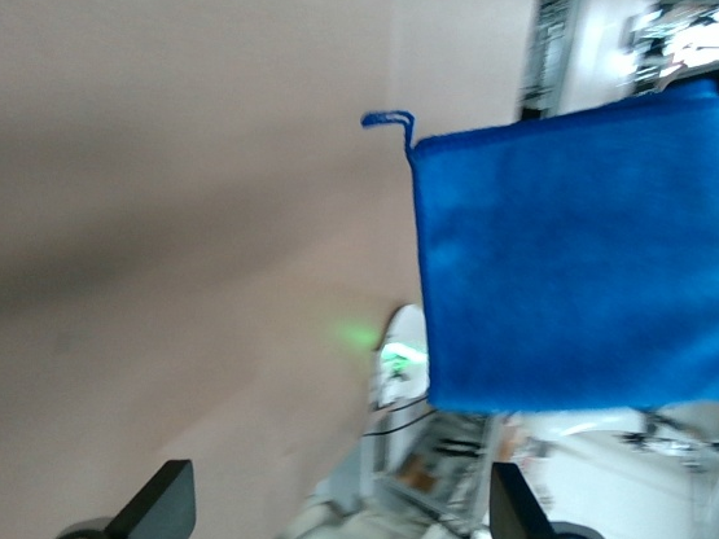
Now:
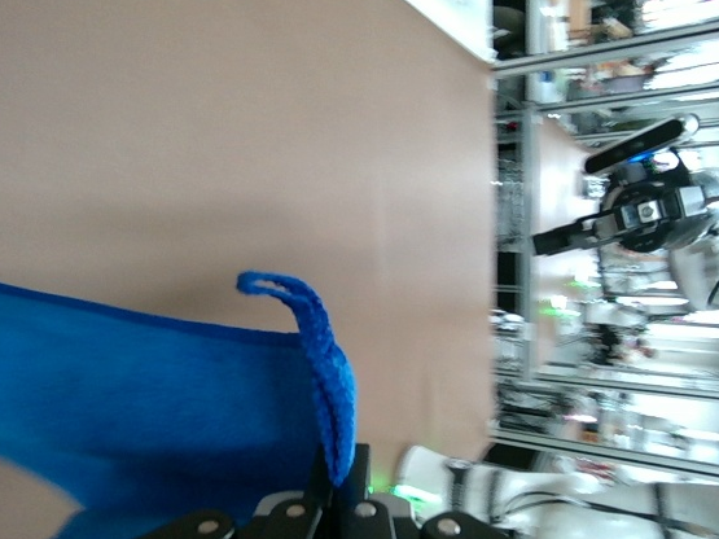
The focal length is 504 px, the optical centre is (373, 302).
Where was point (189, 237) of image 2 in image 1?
[145, 26]
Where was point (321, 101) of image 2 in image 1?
out of view
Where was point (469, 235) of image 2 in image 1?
[495, 79]
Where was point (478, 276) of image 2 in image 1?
hidden
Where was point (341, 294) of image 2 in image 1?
[340, 130]
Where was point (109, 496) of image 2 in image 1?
moved
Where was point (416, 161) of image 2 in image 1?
out of view
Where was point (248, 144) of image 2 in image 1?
out of view
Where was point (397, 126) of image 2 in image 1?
out of view
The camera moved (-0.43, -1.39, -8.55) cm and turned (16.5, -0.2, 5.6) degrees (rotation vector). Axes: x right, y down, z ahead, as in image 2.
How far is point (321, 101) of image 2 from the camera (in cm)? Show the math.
Match in image 1: out of view, so can't triangulate
Depth by eye ~ 75.8 cm
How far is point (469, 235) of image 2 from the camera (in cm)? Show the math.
Match in image 1: (495, 79)
Lens distortion: small
With the camera's turn undone = (495, 79) rotated by (-16.5, 0.2, -5.6) degrees = (473, 227)
Shift in y = 227 - 235 = -8 px, too small to triangulate
Depth by eye ~ 137.1 cm
